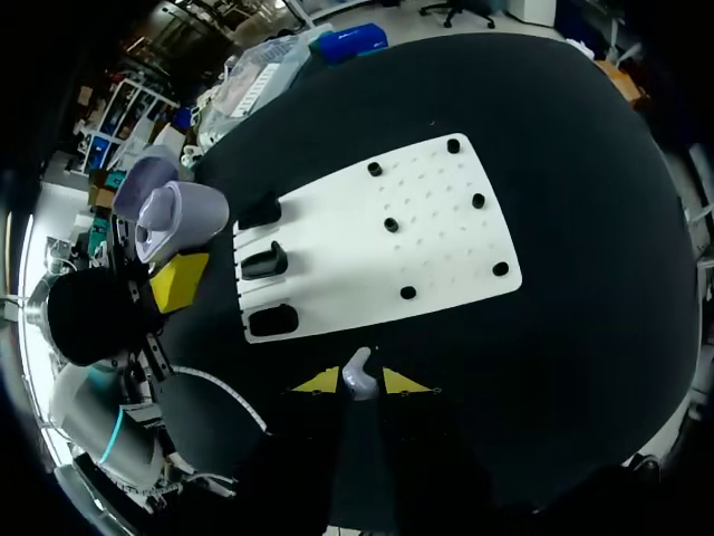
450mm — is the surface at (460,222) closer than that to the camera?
Yes
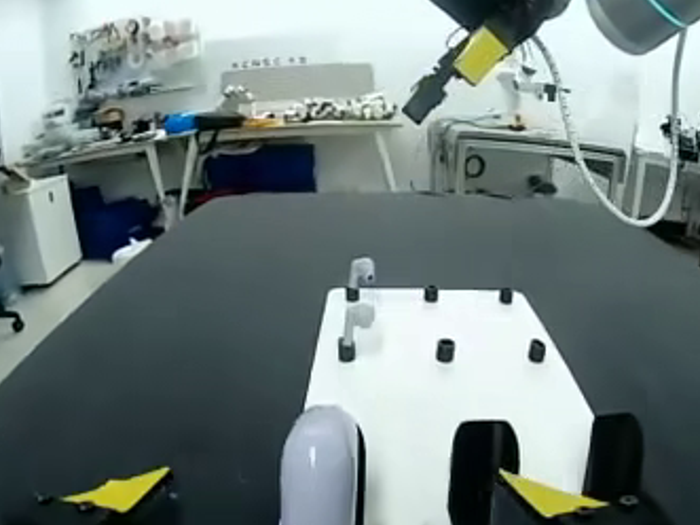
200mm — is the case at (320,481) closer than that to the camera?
Yes
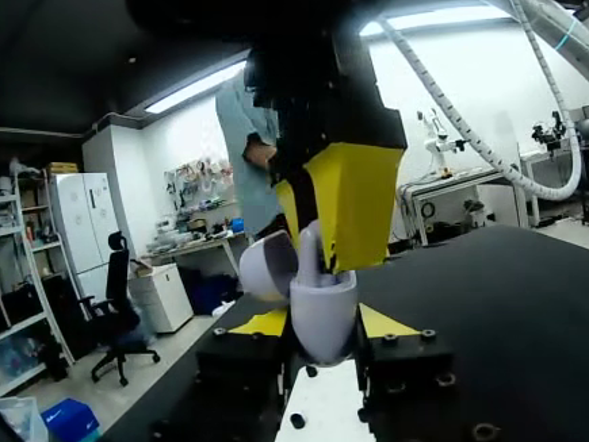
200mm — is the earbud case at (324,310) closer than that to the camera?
Yes
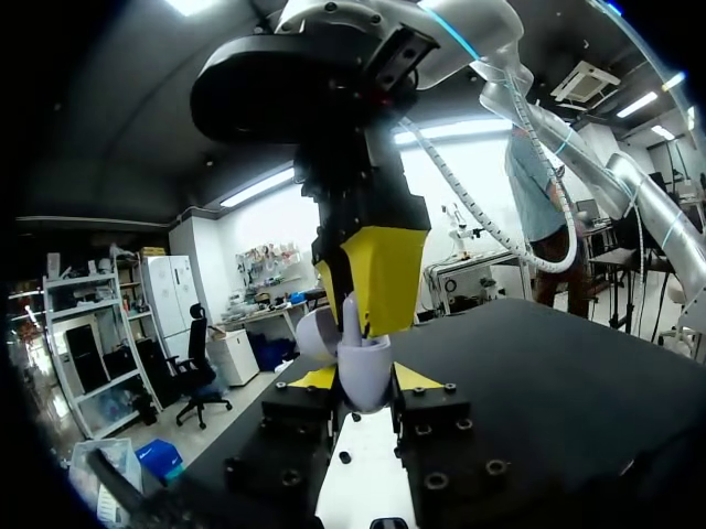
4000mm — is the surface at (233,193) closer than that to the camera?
Yes
